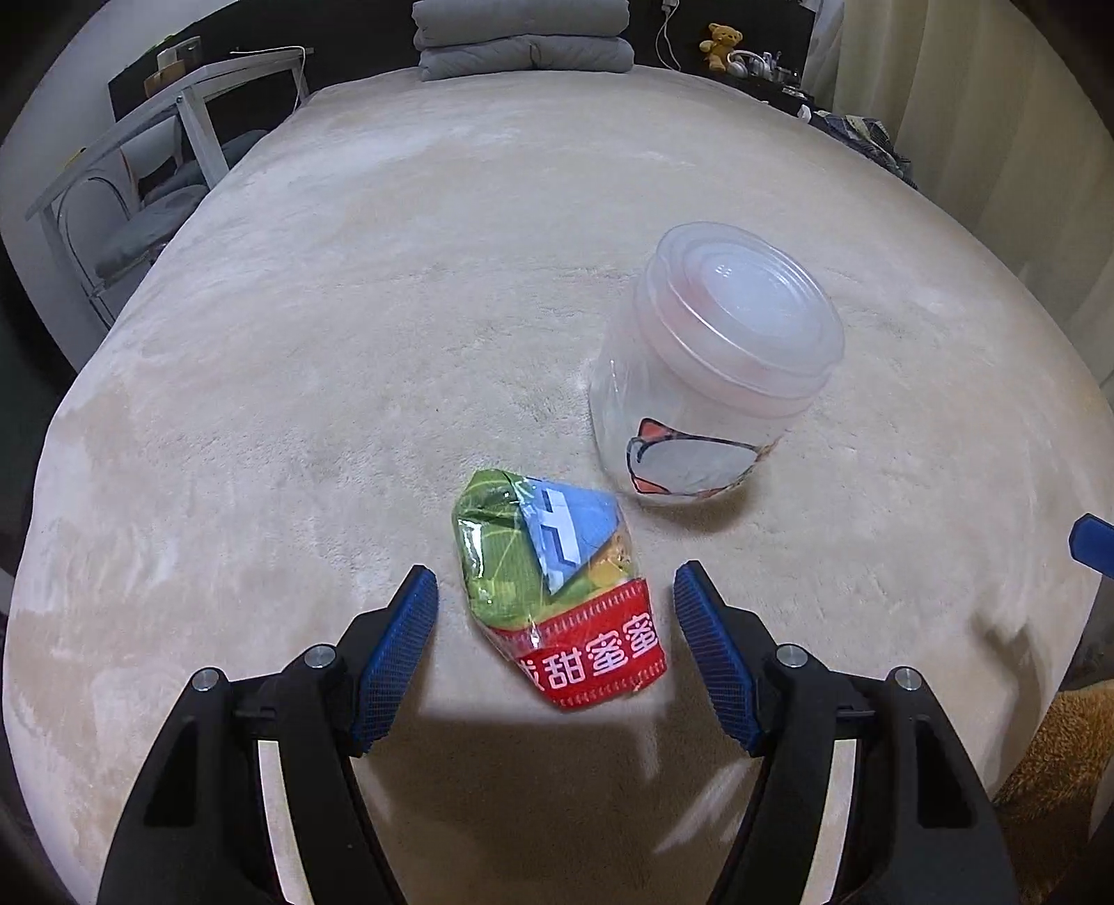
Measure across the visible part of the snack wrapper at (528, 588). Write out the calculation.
Physical span ≈ 4.6 cm
Opposite edges: (469, 604), (634, 562)
Span in the image = √((634 − 469)² + (604 − 562)²) = 170 px
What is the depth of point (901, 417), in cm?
17.2
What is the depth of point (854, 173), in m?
0.475
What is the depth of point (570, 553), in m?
0.110
